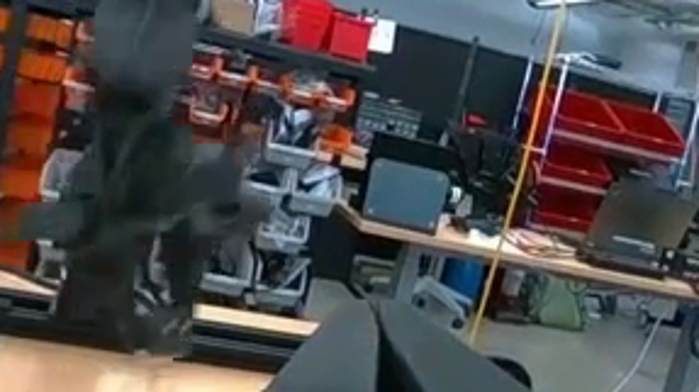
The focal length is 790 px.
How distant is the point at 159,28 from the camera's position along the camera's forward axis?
1.448 feet

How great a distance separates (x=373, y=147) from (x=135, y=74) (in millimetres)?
1910

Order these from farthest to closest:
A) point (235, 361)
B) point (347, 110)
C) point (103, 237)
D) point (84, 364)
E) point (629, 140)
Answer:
point (629, 140)
point (347, 110)
point (235, 361)
point (84, 364)
point (103, 237)

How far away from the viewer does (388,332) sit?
94 millimetres

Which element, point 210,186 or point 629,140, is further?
point 629,140

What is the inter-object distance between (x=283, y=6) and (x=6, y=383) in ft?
6.47

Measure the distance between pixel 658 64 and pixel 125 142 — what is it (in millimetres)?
5117

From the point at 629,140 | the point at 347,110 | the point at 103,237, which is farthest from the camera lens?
the point at 629,140

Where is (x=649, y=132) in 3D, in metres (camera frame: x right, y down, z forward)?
(1.766, -0.375, 4.809)

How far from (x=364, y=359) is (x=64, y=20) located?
2.65m

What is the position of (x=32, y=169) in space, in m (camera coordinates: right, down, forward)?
(-1.048, -0.088, 2.536)

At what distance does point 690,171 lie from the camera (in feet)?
16.39

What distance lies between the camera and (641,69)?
5.08m

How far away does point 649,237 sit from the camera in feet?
9.19

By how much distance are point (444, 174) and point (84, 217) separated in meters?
1.88

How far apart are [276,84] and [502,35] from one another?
296.2 cm

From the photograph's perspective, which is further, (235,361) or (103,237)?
(235,361)

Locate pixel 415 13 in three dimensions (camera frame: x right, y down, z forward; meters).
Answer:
(0.391, -1.117, 4.870)

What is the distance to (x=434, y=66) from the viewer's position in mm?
4791

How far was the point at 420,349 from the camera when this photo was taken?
89mm

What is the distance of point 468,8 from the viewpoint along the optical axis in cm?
491.4

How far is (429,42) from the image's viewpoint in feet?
15.78

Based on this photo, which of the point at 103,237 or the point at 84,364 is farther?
the point at 84,364
